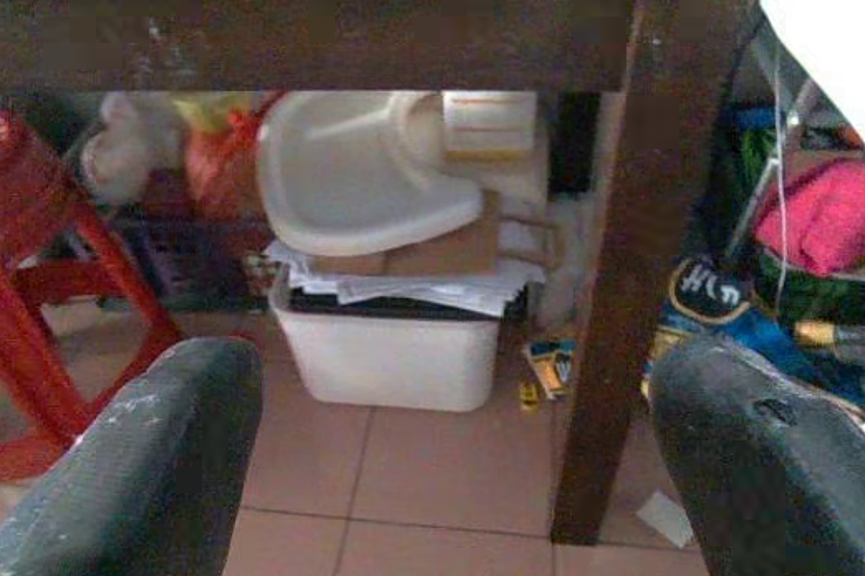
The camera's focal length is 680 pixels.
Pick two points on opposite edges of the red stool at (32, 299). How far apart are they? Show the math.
Real span ≈ 45.9 cm
Edge pixels: (32, 131), (32, 474)
Span in pixels = 474 − 131 = 343 px
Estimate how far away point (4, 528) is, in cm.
6.1
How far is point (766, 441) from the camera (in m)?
0.07
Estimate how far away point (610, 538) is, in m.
0.88
